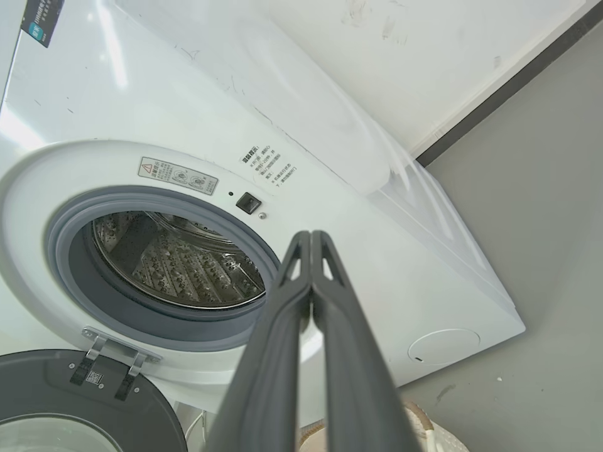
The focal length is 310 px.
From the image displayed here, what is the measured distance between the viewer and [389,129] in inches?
35.27

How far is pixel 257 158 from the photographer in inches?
11.73

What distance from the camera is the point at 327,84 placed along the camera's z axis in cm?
64.7

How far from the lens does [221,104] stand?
0.879ft

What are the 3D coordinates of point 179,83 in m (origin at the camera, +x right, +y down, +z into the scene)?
(-0.103, -0.121, 0.259)

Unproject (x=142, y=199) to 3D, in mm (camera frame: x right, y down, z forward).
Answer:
(-184, -30, 358)

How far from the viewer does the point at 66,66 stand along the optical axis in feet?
0.83

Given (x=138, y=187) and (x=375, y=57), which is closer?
(x=138, y=187)

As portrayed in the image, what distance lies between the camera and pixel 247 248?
393 mm

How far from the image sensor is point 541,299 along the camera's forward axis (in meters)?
0.50

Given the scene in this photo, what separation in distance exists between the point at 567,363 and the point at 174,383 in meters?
0.66

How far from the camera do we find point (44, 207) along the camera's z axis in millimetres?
371

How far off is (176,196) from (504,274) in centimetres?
58.5

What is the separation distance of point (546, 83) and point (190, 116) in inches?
35.01

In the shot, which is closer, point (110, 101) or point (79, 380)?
point (110, 101)

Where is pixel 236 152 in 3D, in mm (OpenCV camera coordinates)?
(-62, -71, 294)

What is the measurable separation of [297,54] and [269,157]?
429 mm

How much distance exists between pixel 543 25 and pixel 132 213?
1114 millimetres

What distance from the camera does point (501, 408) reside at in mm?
457

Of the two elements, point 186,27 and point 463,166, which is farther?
point 463,166

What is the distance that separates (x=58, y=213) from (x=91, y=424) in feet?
1.15

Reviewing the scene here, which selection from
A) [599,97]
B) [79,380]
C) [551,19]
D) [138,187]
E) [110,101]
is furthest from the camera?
[551,19]

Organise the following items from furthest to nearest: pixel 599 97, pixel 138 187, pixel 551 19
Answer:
pixel 551 19 → pixel 599 97 → pixel 138 187
